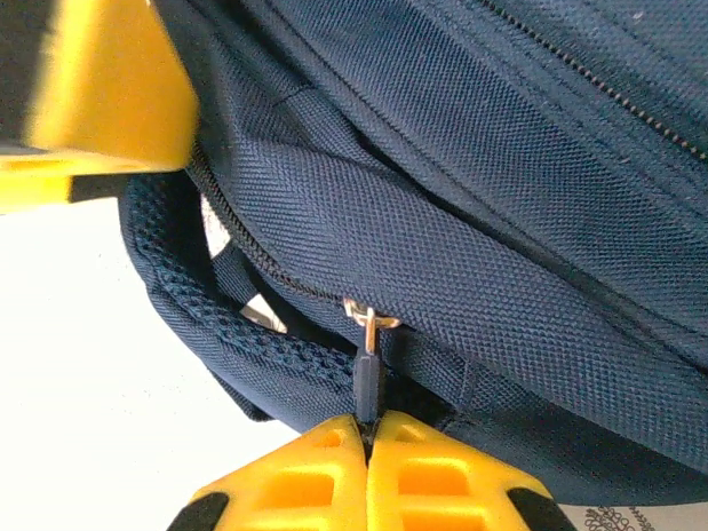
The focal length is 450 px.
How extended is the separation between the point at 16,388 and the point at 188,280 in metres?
0.154

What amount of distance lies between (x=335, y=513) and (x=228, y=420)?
0.414 ft

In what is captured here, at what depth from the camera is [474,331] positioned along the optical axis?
81 mm

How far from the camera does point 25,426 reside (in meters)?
0.201

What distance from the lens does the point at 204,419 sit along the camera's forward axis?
175 millimetres

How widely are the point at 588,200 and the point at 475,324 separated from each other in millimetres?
31

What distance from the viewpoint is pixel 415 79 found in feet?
0.288

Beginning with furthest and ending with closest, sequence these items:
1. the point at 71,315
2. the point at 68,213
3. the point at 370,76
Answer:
the point at 68,213, the point at 71,315, the point at 370,76

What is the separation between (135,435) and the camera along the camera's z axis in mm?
182

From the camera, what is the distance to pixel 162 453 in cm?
17.6

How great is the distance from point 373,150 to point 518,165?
0.029 meters

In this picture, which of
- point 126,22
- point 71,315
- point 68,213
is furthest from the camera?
point 68,213

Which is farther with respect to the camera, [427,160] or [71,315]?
[71,315]

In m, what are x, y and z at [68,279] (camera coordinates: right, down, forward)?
(-0.143, 0.007, 0.223)

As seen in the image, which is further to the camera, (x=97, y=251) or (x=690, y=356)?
(x=97, y=251)

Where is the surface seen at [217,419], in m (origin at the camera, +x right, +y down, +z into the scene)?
(-0.053, 0.060, 0.173)

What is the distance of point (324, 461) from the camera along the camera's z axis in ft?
0.234

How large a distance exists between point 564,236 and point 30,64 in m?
0.087

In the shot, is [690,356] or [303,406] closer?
[690,356]

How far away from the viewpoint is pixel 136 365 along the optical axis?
0.193 meters

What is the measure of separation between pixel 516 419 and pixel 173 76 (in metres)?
0.098

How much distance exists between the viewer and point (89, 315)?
21.1 centimetres

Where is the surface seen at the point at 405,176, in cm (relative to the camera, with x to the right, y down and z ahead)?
(1.0, -1.8, 9.1)
